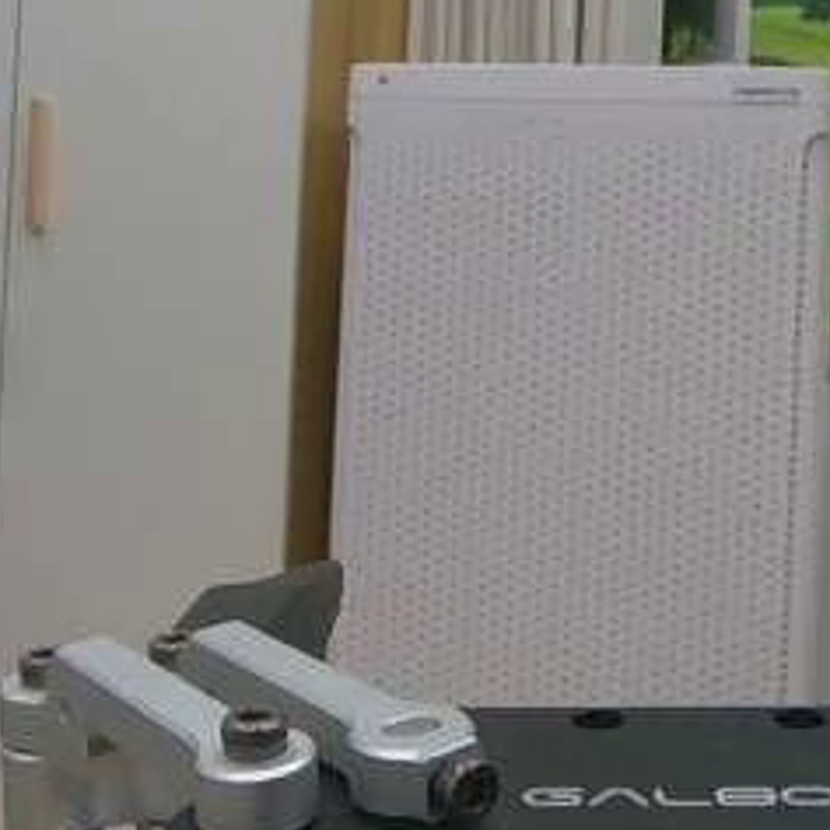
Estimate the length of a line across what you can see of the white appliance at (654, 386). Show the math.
Actual size ~ 53.9 cm
Edges: (341, 373), (824, 394)
Size in the image = sqrt((824 - 341)**2 + (394 - 373)**2) = 483 px
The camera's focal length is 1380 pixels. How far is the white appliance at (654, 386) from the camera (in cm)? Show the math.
Distance = focal length * actual size / size in the image = 1380 * 53.9 / 483 = 154.0 cm
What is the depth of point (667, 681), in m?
1.49
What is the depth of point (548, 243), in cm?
152.3
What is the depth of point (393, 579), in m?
1.55
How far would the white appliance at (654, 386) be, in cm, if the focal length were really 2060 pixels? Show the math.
Distance = focal length * actual size / size in the image = 2060 * 53.9 / 483 = 229.9 cm
